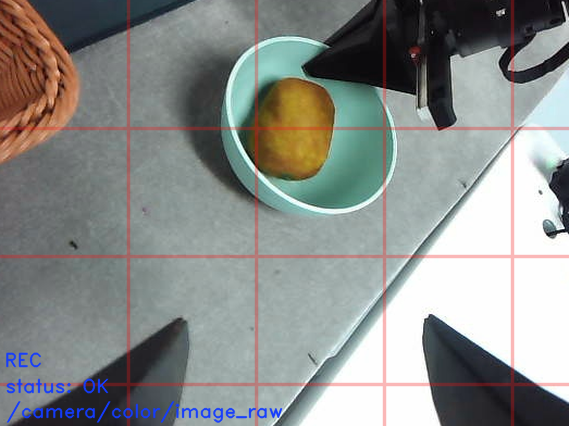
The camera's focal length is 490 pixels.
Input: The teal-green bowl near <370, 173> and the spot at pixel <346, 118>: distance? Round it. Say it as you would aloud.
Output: five centimetres
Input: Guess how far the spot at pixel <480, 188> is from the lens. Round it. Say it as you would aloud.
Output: forty-four centimetres
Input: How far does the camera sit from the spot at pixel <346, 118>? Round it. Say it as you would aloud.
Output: thirty-five centimetres
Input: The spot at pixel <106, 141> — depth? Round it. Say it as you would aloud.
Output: thirty centimetres
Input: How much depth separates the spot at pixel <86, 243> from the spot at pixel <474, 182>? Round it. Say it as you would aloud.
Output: seventeen centimetres
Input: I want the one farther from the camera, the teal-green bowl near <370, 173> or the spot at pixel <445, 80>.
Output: the teal-green bowl near <370, 173>
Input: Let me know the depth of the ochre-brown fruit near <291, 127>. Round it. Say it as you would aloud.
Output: thirty-one centimetres
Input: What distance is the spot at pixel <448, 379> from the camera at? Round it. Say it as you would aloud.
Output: ten centimetres
